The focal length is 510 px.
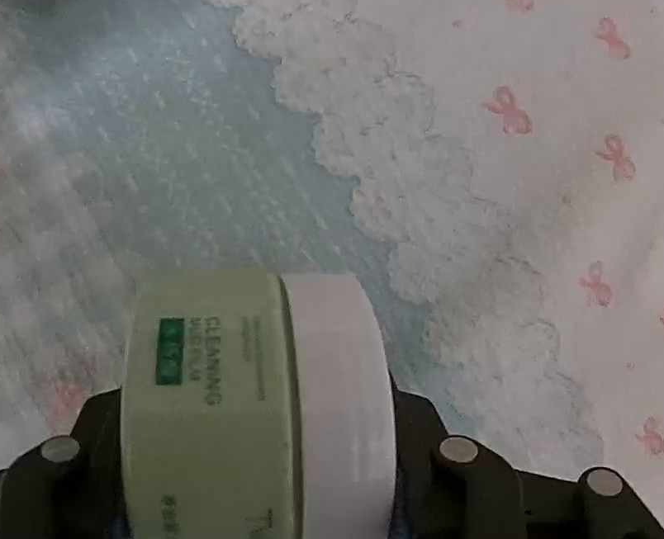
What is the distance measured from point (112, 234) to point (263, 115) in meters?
0.055

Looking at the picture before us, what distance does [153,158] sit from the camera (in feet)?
0.441

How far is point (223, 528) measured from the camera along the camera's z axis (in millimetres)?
71

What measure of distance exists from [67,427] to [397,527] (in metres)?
0.113

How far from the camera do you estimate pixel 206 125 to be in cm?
13.4

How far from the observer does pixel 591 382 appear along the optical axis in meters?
0.137

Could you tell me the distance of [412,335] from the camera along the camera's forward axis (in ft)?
0.448

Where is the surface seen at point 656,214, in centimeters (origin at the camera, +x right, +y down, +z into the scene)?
(10.2, -1.4, 13.3)

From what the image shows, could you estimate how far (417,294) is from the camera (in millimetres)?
136

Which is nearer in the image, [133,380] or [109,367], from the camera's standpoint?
[133,380]

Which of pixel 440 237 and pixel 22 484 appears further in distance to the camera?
pixel 440 237

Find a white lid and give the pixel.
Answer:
[343, 425]

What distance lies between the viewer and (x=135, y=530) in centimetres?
7.0

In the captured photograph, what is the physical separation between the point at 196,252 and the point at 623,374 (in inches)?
5.27

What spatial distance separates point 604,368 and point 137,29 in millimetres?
174

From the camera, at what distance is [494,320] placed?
136 millimetres

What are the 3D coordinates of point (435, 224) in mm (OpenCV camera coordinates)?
(28, -12, 135)
